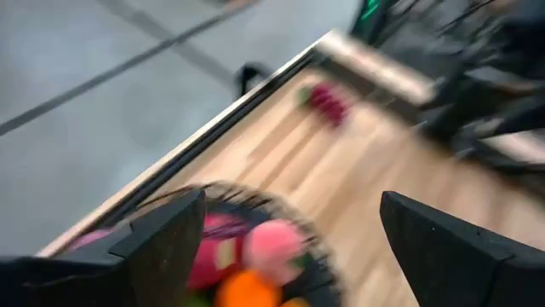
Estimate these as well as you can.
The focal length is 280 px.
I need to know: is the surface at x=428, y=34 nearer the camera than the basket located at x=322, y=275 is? no
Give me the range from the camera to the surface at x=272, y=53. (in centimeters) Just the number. 214.6
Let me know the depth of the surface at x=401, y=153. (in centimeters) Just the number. 59.0
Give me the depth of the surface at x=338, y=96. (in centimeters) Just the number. 61.0
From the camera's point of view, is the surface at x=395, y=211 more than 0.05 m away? yes
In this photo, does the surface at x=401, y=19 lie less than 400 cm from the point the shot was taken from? yes
